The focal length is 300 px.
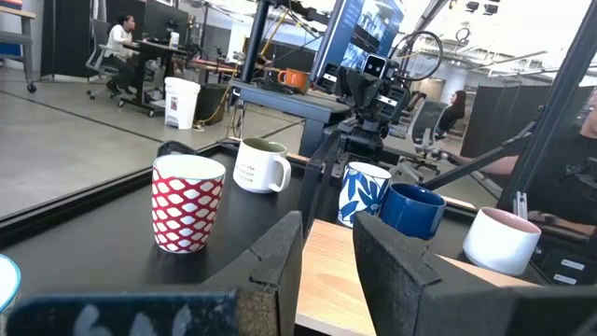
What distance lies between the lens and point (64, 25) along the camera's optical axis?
152.26 inches

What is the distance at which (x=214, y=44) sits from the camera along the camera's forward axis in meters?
4.58

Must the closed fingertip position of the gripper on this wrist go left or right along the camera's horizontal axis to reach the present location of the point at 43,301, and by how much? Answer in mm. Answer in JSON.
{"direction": "left", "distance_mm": 41}

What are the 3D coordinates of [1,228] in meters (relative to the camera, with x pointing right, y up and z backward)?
(-0.339, -0.065, -0.338)

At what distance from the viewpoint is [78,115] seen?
11.478 feet

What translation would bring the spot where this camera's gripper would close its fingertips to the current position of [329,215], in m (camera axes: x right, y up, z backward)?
(0.046, -0.068, -0.486)

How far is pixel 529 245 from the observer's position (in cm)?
49.3

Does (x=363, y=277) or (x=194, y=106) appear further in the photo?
(x=194, y=106)

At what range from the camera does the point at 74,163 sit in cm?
237.5

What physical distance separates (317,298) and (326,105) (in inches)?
37.43

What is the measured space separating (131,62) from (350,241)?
4475 millimetres

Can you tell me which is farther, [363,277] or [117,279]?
[117,279]

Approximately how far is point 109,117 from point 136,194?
150.65 inches

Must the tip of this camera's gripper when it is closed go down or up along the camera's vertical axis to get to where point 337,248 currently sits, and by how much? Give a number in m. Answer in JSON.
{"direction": "down", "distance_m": 0.078}

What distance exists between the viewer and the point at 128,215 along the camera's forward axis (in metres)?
0.44

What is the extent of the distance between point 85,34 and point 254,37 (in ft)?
13.32

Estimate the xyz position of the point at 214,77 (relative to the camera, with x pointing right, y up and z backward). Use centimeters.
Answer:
(-134.6, 143.3, -466.2)

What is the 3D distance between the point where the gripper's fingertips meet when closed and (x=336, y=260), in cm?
25.9

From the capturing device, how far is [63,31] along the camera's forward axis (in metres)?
3.88

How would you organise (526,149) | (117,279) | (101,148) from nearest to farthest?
1. (117,279)
2. (526,149)
3. (101,148)

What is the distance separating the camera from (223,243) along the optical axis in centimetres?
43.8

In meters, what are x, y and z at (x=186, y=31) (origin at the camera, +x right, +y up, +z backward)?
(-1.711, 2.073, -4.464)

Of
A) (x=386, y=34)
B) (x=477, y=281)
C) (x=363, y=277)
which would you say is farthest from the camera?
(x=386, y=34)

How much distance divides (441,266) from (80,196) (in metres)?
0.50

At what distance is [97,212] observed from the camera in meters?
0.43

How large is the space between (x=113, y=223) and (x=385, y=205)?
0.43 metres

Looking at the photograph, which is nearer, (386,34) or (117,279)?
(117,279)
